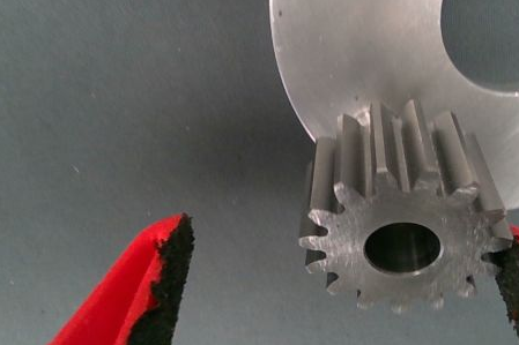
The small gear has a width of 3.9 centimeters.
